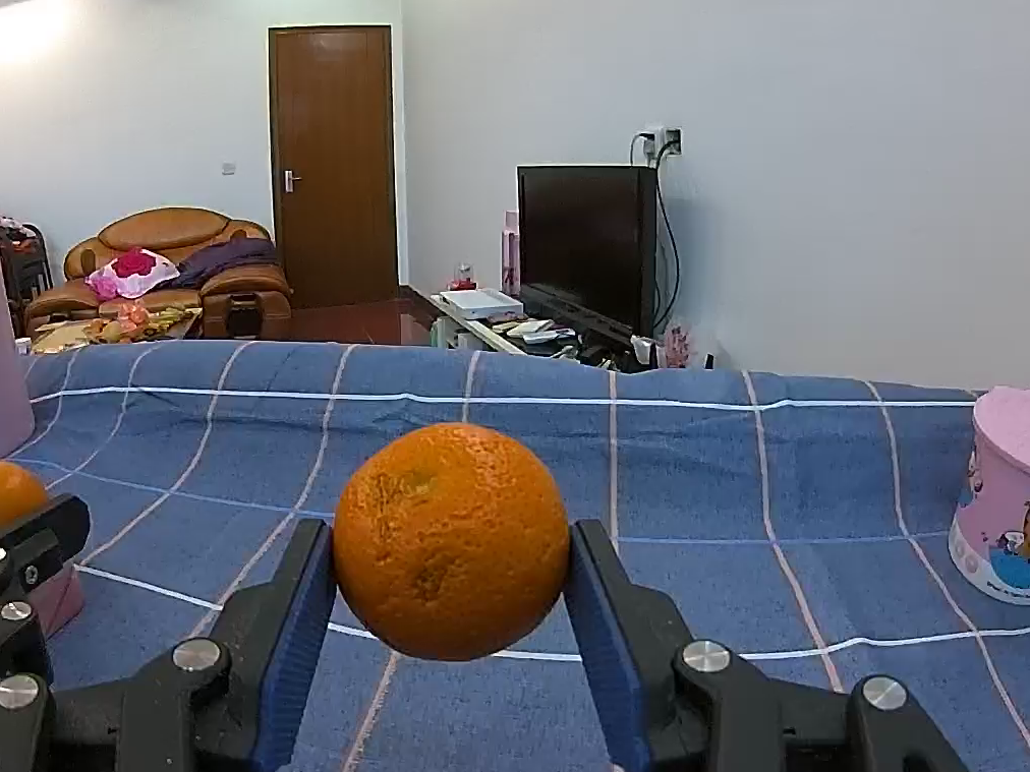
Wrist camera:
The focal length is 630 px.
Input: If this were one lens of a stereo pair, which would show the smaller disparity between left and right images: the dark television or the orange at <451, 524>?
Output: the dark television
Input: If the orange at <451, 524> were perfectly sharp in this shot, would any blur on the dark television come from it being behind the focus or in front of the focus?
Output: behind the focus
